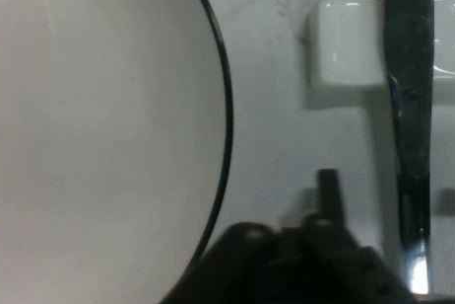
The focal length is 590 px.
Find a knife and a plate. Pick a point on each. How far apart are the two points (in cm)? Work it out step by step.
Knife: pixel (410, 54), depth ≈ 19.6 cm
Plate: pixel (86, 103), depth ≈ 20.5 cm
Difference across the image ≈ 11.1 cm
Depth difference = 20.5 - 19.6 = 0.9 cm
Distance = sqrt(difference across the image^2 + depth difference^2) = sqrt(11.1^2 + 0.9^2) = 11.1 cm
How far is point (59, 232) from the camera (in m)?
0.198
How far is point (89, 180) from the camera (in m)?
0.201
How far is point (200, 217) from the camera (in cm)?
19.5
